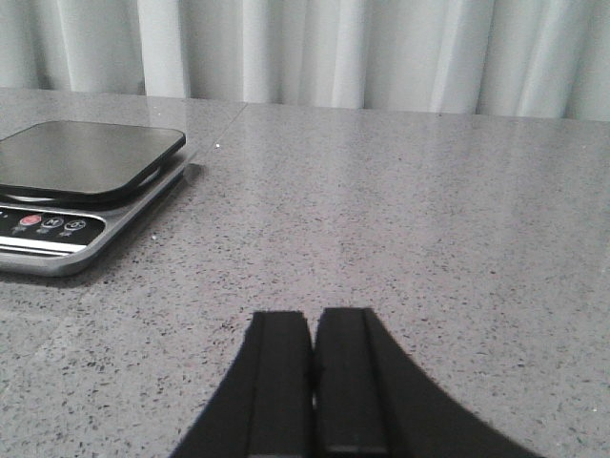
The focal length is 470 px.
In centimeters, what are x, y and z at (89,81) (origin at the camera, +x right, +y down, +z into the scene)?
(-31.7, -20.3, 70.6)

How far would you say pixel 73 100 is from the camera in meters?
0.655

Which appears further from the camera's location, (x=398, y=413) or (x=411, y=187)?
(x=411, y=187)

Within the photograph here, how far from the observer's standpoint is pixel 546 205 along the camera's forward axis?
15.54 inches

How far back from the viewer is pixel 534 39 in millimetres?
642

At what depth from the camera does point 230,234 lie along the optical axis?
0.333 meters

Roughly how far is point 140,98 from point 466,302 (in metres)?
0.568

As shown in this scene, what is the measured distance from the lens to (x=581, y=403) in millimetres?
208

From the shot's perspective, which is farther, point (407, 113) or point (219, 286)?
point (407, 113)

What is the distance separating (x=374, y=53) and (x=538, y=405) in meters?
0.559

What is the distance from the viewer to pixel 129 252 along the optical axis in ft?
1.005

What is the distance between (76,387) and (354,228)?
0.207 meters

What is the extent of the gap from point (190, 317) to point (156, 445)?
3.01 inches

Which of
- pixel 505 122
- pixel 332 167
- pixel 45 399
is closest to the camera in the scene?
pixel 45 399

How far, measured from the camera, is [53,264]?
0.259 meters

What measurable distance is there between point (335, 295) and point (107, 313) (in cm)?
12.5

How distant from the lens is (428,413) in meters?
0.068

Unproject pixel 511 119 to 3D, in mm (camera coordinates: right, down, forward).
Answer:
(286, -134, 647)

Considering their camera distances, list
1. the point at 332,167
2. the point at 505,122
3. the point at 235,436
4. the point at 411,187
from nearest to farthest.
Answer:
the point at 235,436 → the point at 411,187 → the point at 332,167 → the point at 505,122

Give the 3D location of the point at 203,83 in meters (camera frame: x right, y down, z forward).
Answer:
(-0.147, -0.201, 0.704)

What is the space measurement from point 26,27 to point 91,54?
0.110 metres

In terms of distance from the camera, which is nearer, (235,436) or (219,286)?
(235,436)

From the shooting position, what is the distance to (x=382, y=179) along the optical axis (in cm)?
43.3
